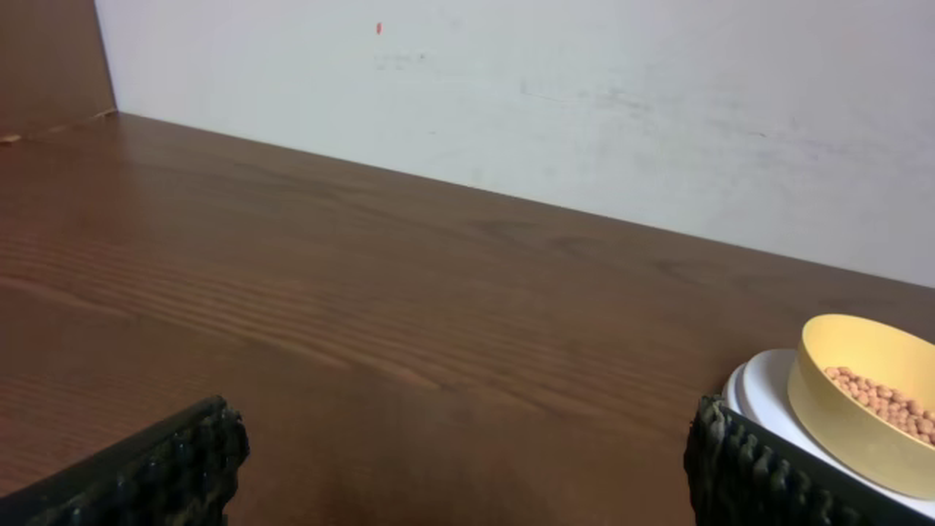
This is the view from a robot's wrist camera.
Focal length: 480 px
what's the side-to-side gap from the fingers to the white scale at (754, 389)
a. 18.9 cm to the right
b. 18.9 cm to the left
a

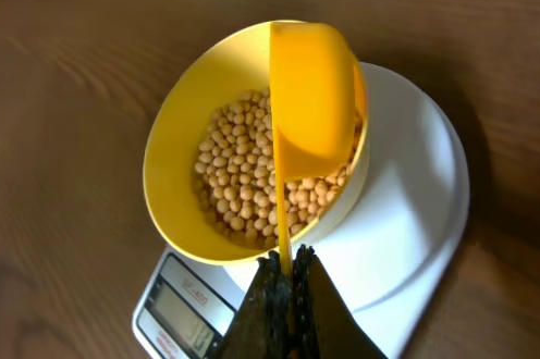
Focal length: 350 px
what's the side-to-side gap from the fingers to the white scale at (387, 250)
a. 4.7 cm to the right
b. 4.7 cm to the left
a

